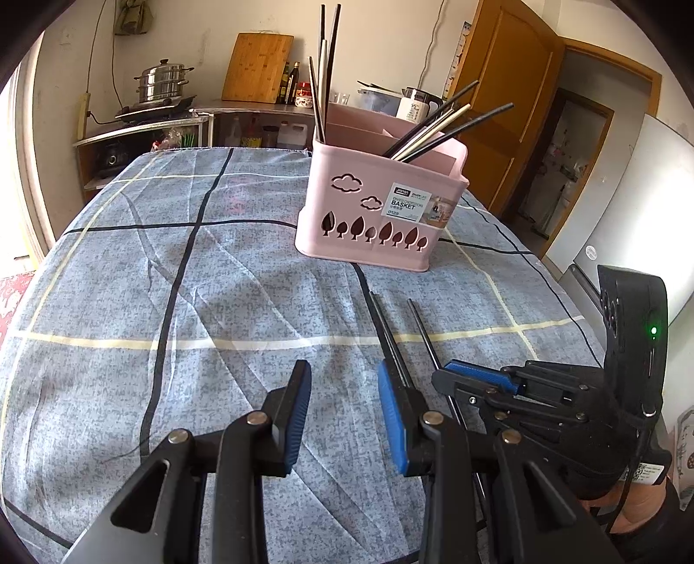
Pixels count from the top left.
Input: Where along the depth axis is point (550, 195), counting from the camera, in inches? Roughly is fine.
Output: 106
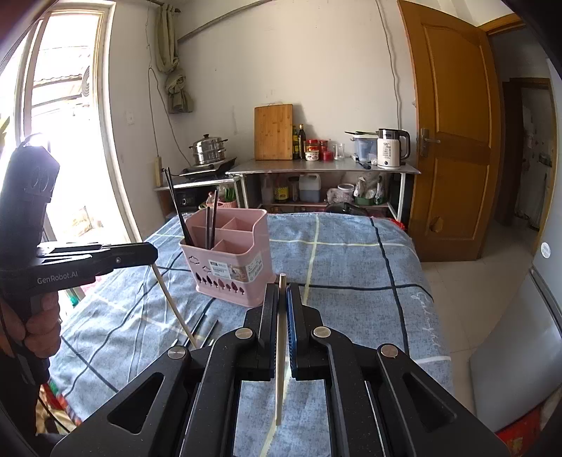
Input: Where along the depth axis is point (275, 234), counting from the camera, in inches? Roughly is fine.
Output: 22
